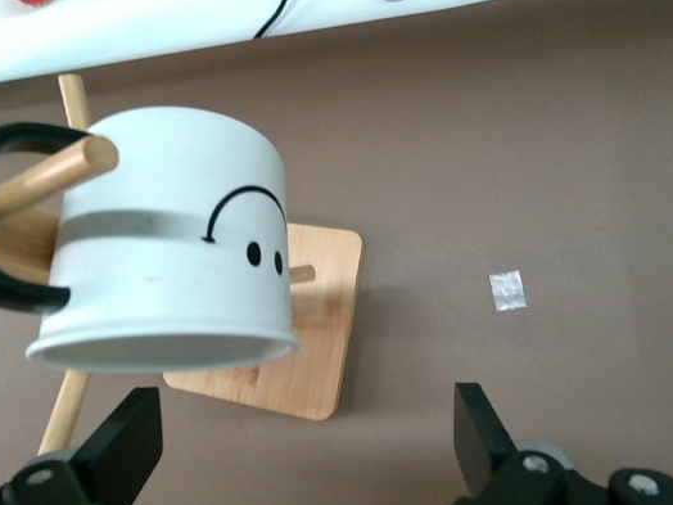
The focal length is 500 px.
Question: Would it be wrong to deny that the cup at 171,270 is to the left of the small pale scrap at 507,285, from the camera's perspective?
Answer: yes

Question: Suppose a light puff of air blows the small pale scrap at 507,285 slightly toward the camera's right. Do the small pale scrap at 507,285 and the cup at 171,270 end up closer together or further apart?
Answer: further apart

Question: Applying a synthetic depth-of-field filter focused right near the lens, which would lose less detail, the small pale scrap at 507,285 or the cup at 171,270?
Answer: the cup

